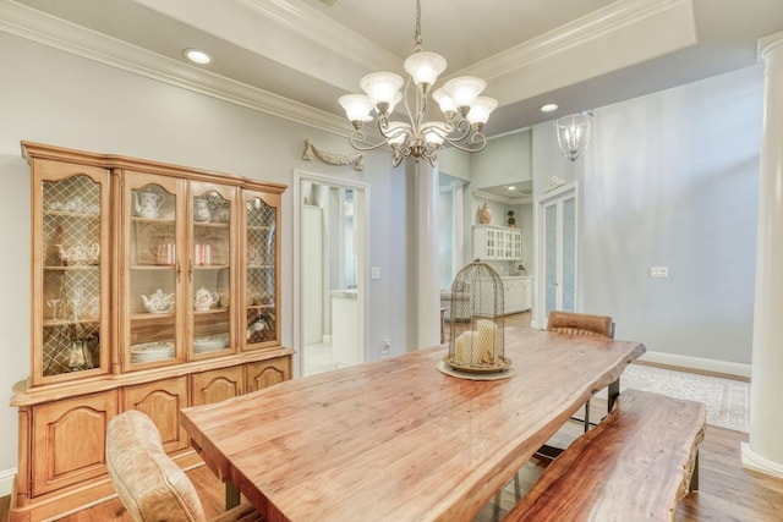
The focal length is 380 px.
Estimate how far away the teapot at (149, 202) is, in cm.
225.9
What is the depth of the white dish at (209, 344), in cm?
250.0
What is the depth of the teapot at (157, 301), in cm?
232.6
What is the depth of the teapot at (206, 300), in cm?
252.5
